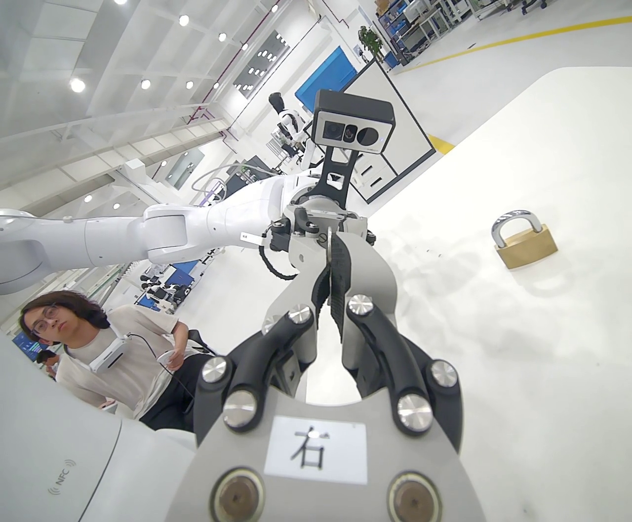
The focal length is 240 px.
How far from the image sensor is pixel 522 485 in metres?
0.12

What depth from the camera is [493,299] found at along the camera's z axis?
0.22m

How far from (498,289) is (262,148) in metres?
5.94

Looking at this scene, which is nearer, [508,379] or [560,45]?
[508,379]

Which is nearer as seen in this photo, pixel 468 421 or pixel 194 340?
pixel 468 421

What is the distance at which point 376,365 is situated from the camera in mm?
74

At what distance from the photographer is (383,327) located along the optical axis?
78mm

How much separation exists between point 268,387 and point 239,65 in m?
6.77

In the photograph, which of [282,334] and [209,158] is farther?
[209,158]

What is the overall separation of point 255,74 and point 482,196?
253.30 inches

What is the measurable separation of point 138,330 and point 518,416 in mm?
1475

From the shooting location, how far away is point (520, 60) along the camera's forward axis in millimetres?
1901

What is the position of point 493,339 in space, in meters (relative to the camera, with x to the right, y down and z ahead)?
(0.151, 0.080, 0.197)

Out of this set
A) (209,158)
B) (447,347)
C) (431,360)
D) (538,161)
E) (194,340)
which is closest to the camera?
(431,360)

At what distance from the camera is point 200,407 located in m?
0.06

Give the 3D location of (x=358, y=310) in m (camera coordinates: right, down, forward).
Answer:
(0.014, 0.022, 0.084)

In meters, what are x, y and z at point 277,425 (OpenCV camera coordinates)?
(-0.010, 0.042, 0.054)

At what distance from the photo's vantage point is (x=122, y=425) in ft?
1.00

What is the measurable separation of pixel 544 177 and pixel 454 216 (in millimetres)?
105

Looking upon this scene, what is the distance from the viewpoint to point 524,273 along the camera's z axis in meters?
0.21

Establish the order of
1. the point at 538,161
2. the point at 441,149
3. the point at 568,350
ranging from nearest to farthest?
the point at 568,350
the point at 538,161
the point at 441,149

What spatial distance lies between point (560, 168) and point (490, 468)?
302 millimetres

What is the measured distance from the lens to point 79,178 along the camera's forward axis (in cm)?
347.2
